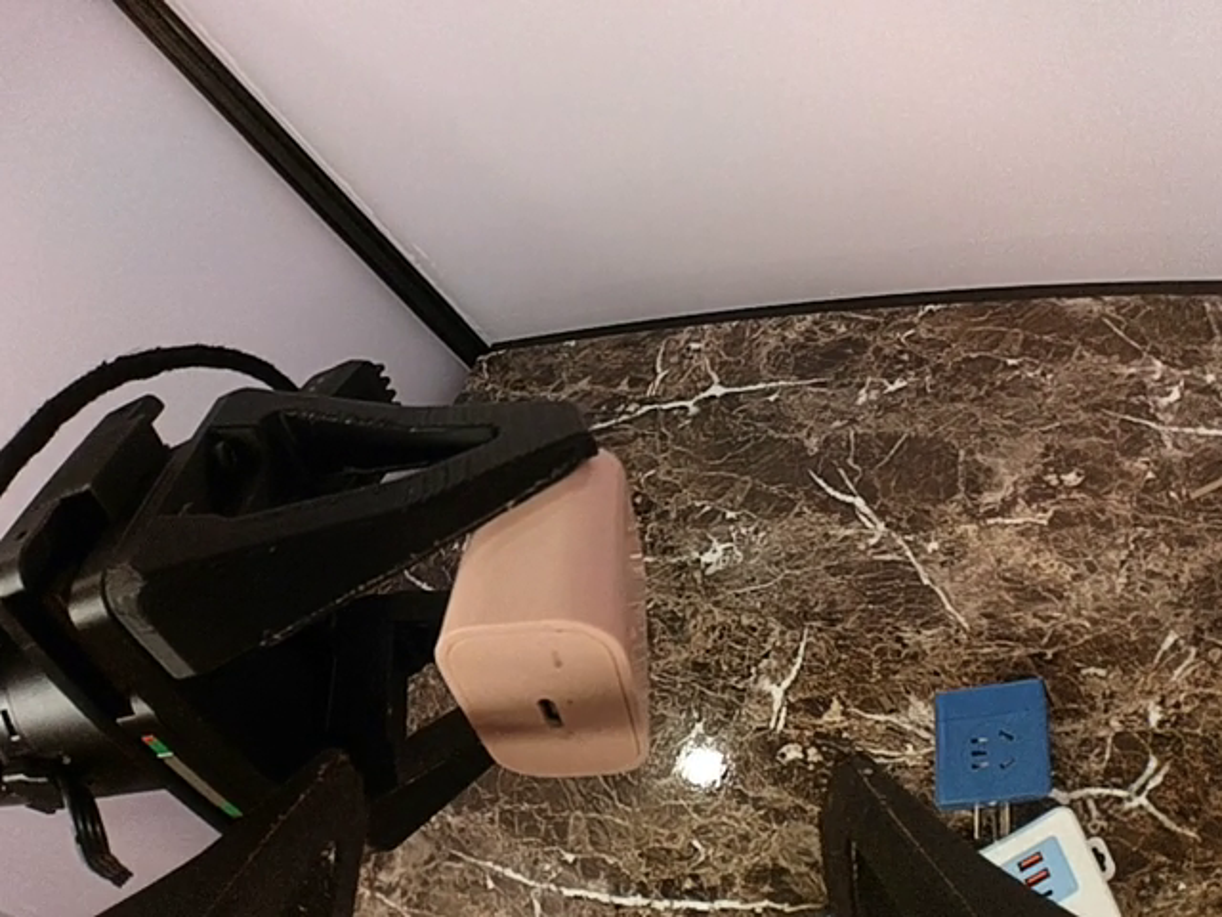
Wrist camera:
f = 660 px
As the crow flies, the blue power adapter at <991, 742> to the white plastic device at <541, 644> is 11.2 inches.
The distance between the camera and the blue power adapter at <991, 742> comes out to 10.1 inches.
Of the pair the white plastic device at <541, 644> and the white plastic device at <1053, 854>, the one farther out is the white plastic device at <1053, 854>.
